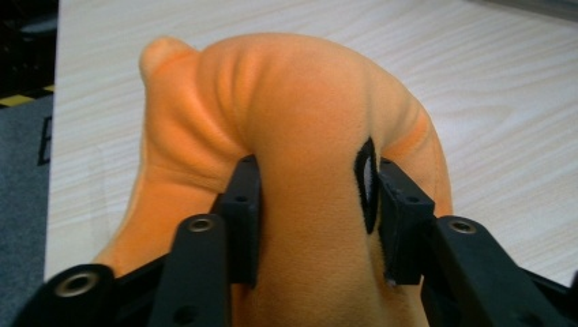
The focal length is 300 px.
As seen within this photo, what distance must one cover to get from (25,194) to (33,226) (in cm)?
13.1

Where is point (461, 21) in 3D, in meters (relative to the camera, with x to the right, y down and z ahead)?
(0.141, -0.117, 0.241)

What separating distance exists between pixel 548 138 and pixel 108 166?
28.4cm

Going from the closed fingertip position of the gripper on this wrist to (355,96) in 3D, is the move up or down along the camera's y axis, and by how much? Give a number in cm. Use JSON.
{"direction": "up", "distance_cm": 2.8}

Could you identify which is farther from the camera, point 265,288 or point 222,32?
point 222,32

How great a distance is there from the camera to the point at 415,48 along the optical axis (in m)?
0.229

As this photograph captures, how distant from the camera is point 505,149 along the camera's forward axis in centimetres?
18.2

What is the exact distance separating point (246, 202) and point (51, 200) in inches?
7.12

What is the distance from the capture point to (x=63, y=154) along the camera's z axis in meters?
0.204

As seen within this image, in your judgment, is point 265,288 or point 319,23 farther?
point 319,23

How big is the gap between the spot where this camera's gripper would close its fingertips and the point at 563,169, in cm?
16.4

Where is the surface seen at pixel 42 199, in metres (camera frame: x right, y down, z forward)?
(-0.762, 0.112, 0.908)

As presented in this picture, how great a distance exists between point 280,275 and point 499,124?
0.614ft

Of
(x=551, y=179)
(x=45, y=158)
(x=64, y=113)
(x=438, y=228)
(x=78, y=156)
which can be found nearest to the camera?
(x=438, y=228)

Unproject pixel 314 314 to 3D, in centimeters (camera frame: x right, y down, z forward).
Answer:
(0.6, 3.8, 7.4)

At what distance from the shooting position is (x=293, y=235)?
79mm

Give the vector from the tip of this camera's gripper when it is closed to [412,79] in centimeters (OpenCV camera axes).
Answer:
(8.0, -6.8, 10.0)

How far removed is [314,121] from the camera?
3.45 inches

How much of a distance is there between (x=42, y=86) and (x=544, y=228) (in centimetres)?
148.8

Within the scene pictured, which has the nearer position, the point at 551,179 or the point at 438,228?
the point at 438,228

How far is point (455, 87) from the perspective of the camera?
20.8 cm

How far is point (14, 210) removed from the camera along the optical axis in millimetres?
900

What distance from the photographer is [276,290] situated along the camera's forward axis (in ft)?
0.254

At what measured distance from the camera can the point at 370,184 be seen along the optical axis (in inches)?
3.40

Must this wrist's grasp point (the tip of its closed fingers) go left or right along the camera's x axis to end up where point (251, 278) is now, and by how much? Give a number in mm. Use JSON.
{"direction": "left", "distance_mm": 19}

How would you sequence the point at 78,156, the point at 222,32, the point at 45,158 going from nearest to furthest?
the point at 78,156
the point at 222,32
the point at 45,158

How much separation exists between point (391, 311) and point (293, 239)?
34 millimetres
